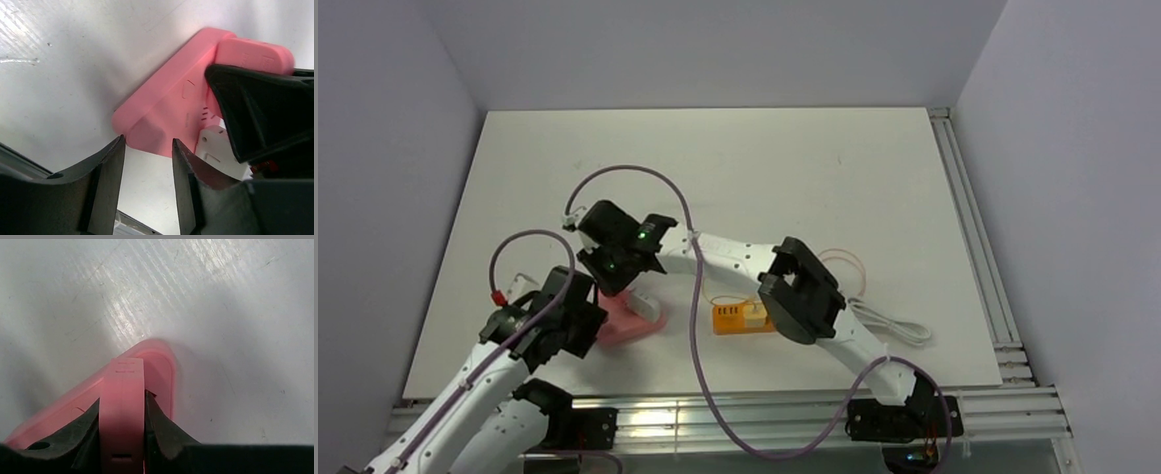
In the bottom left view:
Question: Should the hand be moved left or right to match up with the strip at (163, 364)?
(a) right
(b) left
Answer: a

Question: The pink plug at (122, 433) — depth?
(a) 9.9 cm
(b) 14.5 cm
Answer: a

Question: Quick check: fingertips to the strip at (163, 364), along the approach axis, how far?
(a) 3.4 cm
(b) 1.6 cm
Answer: b

